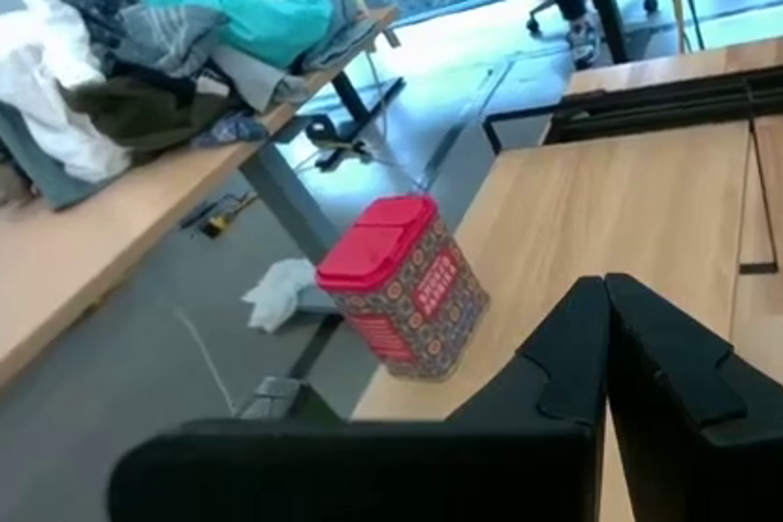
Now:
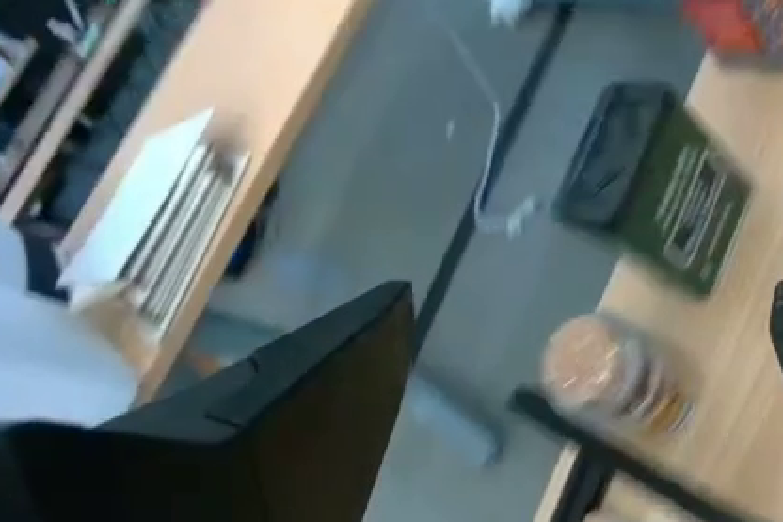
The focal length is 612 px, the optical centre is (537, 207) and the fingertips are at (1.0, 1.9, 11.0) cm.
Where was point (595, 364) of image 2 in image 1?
out of view
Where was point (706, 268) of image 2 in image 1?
out of view
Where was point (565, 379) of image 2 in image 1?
out of view
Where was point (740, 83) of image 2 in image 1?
[405, 385]
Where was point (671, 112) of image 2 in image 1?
[306, 402]
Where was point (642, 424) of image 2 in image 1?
out of view
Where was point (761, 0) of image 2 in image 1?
[406, 318]
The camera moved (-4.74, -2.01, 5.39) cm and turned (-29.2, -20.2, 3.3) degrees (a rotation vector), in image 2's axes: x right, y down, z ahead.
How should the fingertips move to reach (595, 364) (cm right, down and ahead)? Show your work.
Same point in image 1: out of view, so can't triangulate
Depth by eye ≈ 23.2 cm
Right of the camera = (x - centre x) · depth / focal length = (595 - 537) · 23.2 / 612 = 2.2 cm
Down from the camera = (y - centre y) · depth / focal length = (364 - 207) · 23.2 / 612 = 6.0 cm
Offset = (right, down, depth) - fingertips = (2.2, 6.0, 23.2) - (1.0, 1.9, 11.0) = (1.2, 4.1, 12.2) cm
Is that point where the fingertips would close? no
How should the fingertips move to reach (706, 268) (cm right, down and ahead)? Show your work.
Same point in image 1: out of view, so can't triangulate
Depth by eye ≈ 25.5 cm
Right of the camera = (x - centre x) · depth / focal length = (706 - 537) · 25.5 / 612 = 7.0 cm
Down from the camera = (y - centre y) · depth / focal length = (268 - 207) · 25.5 / 612 = 2.5 cm
Offset = (right, down, depth) - fingertips = (7.0, 2.5, 25.5) - (1.0, 1.9, 11.0) = (6.0, 0.6, 14.5) cm
Is that point where the fingertips would close? no
